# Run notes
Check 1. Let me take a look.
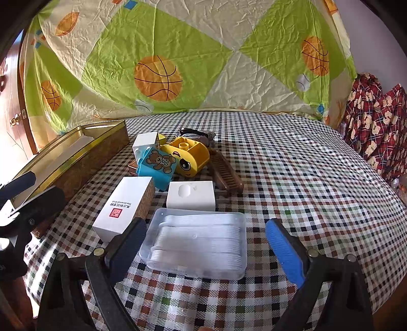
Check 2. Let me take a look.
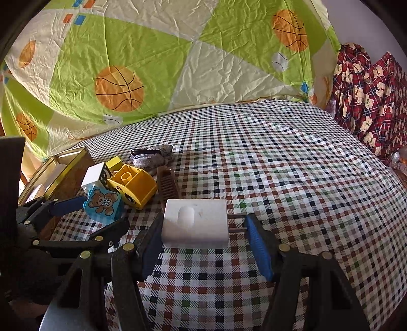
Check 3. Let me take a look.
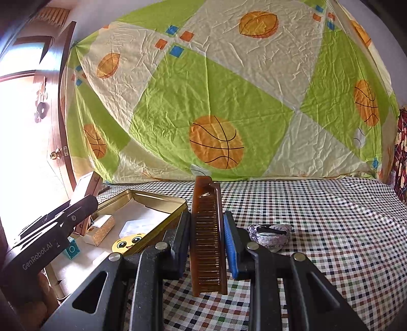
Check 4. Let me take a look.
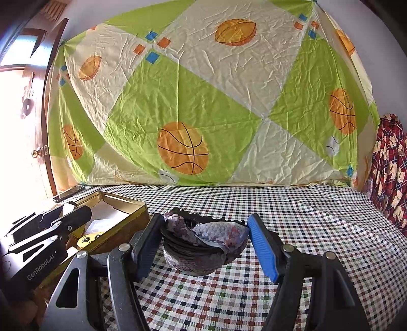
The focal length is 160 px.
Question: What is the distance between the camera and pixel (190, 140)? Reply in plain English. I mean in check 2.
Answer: Pixel (190, 140) is at a depth of 28.6 centimeters.

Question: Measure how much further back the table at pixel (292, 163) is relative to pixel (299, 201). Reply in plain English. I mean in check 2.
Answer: Taking pixel (299, 201) as the reference, the table at pixel (292, 163) is farther away by 4.8 centimeters.

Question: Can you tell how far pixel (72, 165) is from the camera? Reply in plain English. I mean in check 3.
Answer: The distance between the lens and pixel (72, 165) is 57.7 centimeters.

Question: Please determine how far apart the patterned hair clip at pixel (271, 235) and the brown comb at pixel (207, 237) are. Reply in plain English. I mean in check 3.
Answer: The segment joining the patterned hair clip at pixel (271, 235) and the brown comb at pixel (207, 237) has a length of 13.6 centimeters.

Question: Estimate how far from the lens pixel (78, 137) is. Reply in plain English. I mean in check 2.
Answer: Pixel (78, 137) appears at a camera distance of 42.9 centimeters.

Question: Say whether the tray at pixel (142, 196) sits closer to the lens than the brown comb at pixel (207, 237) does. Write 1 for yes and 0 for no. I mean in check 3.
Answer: 0

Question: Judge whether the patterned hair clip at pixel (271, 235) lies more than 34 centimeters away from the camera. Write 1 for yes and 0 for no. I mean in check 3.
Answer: 0

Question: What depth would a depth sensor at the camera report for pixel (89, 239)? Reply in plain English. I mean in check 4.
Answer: The z-distance from the camera to pixel (89, 239) is 18.8 centimeters.

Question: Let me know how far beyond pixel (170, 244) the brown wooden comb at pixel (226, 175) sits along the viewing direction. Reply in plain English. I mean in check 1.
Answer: Relative to the camera, the brown wooden comb at pixel (226, 175) is deeper than pixel (170, 244) by 7.6 centimeters.

